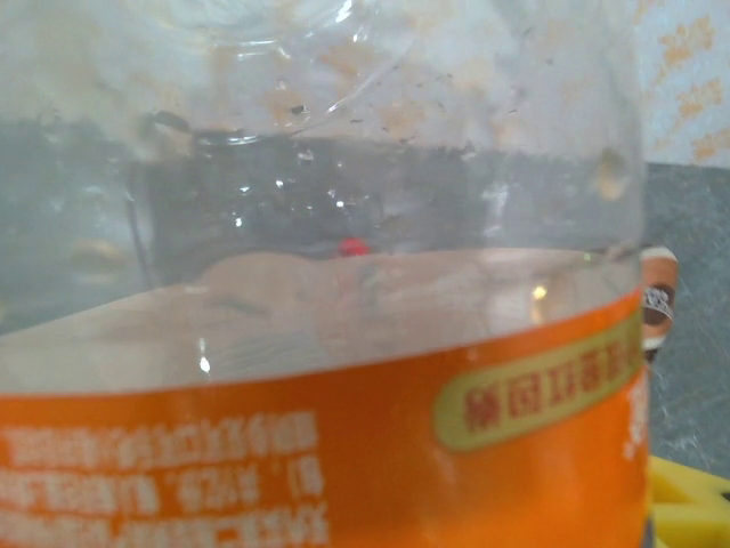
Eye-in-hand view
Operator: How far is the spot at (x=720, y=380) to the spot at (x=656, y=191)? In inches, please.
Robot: about 10 inches
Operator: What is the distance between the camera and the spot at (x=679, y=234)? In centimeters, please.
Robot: about 55 centimeters
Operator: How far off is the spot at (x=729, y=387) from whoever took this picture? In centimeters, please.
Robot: about 44 centimeters
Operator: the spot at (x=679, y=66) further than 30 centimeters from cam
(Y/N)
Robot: Y
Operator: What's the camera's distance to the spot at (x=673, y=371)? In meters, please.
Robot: about 0.44 meters
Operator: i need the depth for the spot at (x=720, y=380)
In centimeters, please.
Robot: about 44 centimeters
